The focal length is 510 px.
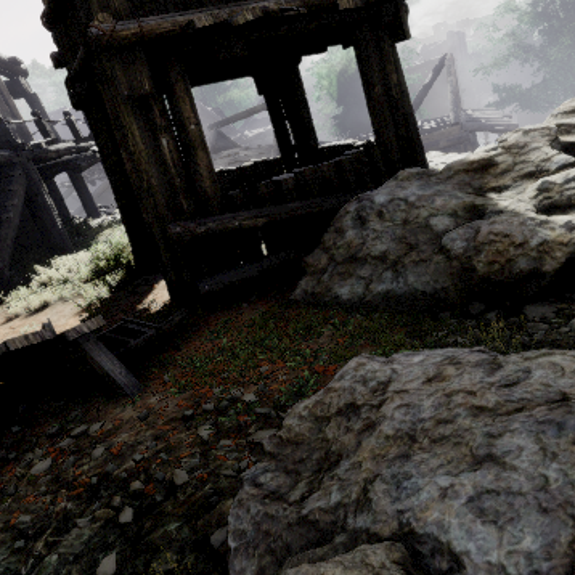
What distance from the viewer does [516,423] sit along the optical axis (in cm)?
159

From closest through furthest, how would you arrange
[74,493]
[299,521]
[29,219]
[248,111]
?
[299,521] → [74,493] → [29,219] → [248,111]

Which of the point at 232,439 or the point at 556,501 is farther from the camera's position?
the point at 232,439

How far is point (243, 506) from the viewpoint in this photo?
2036mm

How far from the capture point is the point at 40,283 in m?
9.70

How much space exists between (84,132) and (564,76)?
159 feet

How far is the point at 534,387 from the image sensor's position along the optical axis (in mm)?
1728

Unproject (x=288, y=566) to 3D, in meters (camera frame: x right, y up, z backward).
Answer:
(0.01, -0.92, -1.66)

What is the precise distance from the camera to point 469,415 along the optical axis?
69.0 inches

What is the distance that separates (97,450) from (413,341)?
2.42m

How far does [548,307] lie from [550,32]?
115 feet

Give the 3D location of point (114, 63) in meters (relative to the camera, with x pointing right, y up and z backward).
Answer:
(-1.67, 2.19, -5.39)

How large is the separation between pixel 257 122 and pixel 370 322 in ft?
197

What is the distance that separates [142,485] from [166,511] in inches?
9.1

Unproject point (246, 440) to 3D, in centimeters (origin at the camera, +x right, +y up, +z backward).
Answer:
(-25, -98, -327)

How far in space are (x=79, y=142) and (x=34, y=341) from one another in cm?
1092

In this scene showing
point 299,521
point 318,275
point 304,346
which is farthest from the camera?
point 318,275

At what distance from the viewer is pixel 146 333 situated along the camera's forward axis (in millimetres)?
5255

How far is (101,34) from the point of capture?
5177 mm

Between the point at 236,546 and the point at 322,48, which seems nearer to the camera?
the point at 236,546

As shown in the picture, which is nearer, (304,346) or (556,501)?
(556,501)

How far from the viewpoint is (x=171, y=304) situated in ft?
21.7

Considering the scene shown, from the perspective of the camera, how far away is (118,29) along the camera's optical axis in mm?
5234
